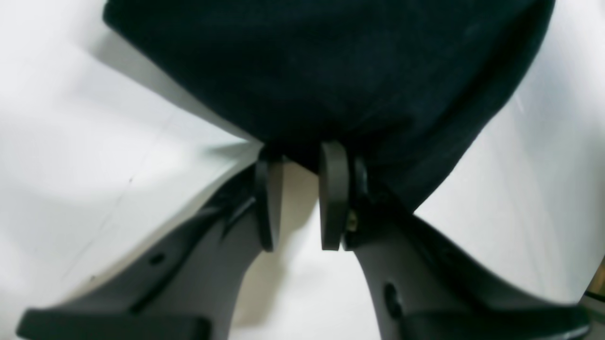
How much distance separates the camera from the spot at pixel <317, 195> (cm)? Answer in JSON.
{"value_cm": 11.8}

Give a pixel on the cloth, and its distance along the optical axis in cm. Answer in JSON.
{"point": [331, 71], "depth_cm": 10.8}

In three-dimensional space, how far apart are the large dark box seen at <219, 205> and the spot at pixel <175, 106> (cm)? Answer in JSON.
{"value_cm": null}

